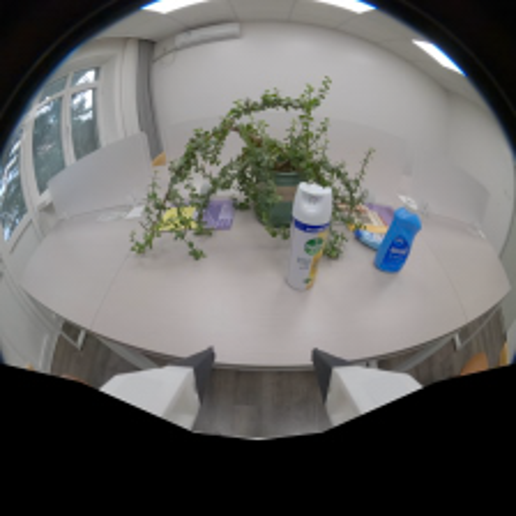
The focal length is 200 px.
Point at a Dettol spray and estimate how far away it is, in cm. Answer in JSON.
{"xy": [307, 236], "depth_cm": 31.5}
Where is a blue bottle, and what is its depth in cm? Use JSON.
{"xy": [397, 243], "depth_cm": 37.5}
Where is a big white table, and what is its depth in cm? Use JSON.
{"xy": [173, 289], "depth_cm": 41.5}
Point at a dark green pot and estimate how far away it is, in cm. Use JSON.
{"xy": [279, 196], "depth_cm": 39.8}
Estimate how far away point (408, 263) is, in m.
0.455
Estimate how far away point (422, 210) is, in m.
0.670
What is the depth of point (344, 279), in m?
0.426
